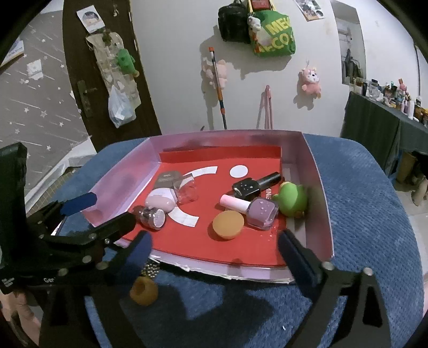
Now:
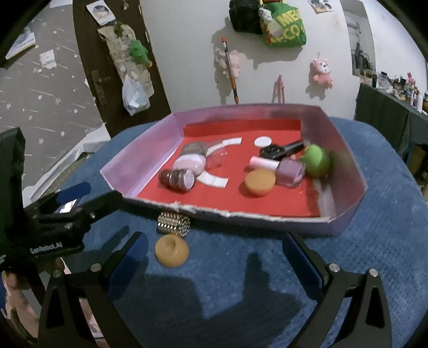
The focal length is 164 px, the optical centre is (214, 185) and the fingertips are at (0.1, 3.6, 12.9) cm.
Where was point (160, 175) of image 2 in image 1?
[133, 210]
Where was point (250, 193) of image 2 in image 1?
[218, 236]
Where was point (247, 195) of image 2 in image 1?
[215, 238]
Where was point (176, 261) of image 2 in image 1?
[145, 301]
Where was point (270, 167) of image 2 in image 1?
[240, 208]
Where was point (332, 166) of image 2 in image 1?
[308, 204]
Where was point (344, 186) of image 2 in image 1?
[317, 232]
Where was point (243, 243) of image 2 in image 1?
[207, 288]
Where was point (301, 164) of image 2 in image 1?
[273, 205]
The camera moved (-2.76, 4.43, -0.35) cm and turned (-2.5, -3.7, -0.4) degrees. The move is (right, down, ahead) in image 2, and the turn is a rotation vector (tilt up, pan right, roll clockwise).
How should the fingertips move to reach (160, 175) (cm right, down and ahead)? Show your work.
In image 1: (133, 210)
Lens distortion: too large to triangulate
Estimated depth: about 24.1 cm
Right of the camera: about -8.3 cm
Down from the camera: about -1.6 cm
From the fingertips = (right, down, depth) - fingertips = (-8.3, -1.6, 24.1) - (0.1, 3.6, 12.9) = (-8.4, -5.2, 11.2) cm
Would the fingertips close on that exact spot? no
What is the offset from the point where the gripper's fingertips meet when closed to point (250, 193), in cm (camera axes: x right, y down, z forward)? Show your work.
In image 1: (218, 236)
Lens distortion: small
Without the rotation = (218, 236) rotated by (2.5, 3.7, 0.4) degrees = (228, 228)
Parallax in y = 228 - 193 = 35 px
Pixels from centre = 228 - 185 = 43 px
Depth = (focal length * move down - pixels from centre * move ahead) / parallax = (164 * 4.43 - 43 * (-0.35)) / 35 = (726.52 - (-15.05)) / 35 = 741.57 / 35 = 21.2 cm
Right of the camera = (x - centre x) * depth / focal length = (250 - 214) * 21.2 / 164 = 4.7 cm
Down from the camera = (y - centre y) * depth / focal length = (193 - 185) * 21.2 / 164 = 1.0 cm
From the fingertips = (right, down, depth) - fingertips = (4.7, 1.0, 21.2) - (0.1, 3.6, 12.9) = (4.6, -2.6, 8.3) cm
Would the fingertips close on that exact spot? no
